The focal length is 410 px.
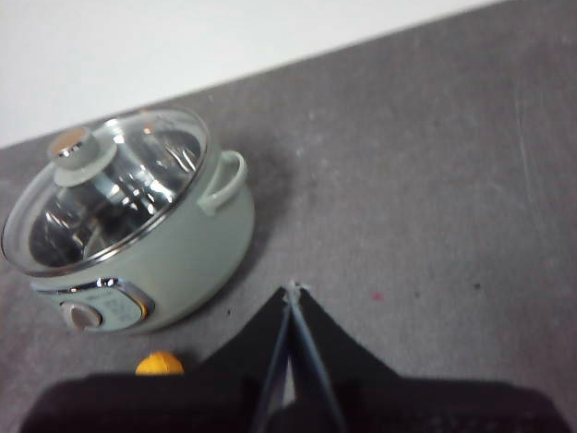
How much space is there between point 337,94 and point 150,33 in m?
0.36

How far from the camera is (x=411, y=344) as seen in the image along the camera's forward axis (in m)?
0.36

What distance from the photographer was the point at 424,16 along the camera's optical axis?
0.69 metres

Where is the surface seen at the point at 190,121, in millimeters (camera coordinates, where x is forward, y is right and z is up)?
(453, -106, 103)

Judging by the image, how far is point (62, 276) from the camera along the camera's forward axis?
0.37 meters

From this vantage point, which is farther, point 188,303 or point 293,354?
point 188,303

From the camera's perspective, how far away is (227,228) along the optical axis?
428 millimetres

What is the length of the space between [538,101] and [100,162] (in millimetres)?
514

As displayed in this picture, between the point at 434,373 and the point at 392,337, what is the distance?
45mm

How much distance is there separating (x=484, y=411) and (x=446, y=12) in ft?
2.53

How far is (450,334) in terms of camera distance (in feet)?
1.16

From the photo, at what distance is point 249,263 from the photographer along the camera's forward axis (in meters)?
0.48

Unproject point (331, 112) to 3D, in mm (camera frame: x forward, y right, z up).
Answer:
(627, 66, 158)

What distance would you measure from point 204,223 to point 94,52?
569mm

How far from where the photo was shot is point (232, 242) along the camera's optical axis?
44.1cm

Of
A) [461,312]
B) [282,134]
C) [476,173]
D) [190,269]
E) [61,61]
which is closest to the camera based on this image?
[461,312]

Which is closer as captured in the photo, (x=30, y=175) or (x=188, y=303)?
(x=188, y=303)

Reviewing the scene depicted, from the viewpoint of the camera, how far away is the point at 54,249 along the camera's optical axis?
1.464 ft

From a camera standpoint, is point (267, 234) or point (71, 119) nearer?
point (267, 234)

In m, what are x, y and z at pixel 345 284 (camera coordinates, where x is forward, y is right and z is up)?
(0.420, 0.058, -0.069)

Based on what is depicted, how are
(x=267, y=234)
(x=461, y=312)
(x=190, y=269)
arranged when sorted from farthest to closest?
(x=267, y=234)
(x=190, y=269)
(x=461, y=312)

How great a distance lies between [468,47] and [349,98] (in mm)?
188

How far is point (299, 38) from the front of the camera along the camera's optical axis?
0.74 metres
